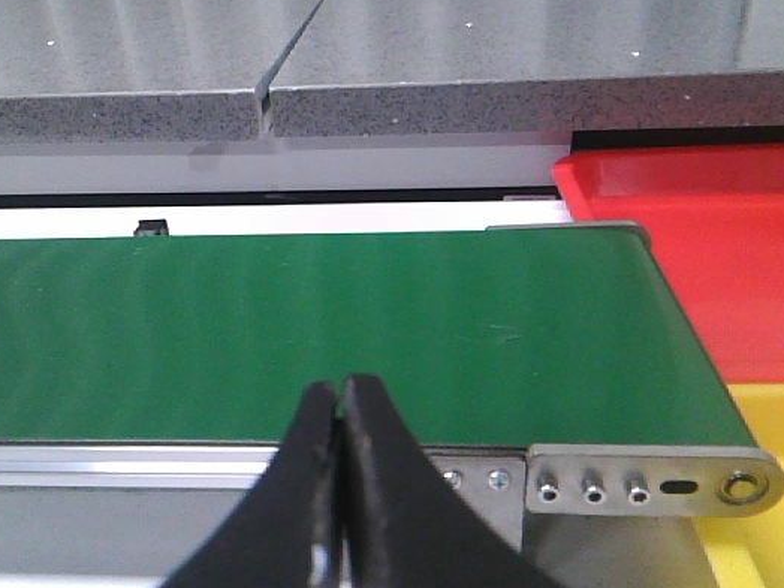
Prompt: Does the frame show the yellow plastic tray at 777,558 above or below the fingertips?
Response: In the frame, the yellow plastic tray at 777,558 is below the fingertips.

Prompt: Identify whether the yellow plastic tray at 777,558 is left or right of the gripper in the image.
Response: Right, as far as I can tell.

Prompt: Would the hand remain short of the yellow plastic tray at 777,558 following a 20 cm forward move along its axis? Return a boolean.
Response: False

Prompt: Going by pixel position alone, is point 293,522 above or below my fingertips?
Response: In the picture, point 293,522 is below the fingertips.

